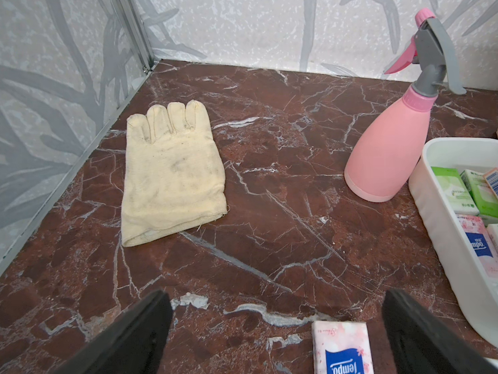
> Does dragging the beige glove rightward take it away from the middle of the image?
No.
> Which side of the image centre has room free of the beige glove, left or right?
Right.
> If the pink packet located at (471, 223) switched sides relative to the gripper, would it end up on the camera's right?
No.
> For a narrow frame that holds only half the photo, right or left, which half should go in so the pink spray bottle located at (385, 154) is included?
Right.
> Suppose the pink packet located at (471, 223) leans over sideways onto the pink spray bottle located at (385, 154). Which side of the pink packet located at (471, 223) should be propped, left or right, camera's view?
Left.
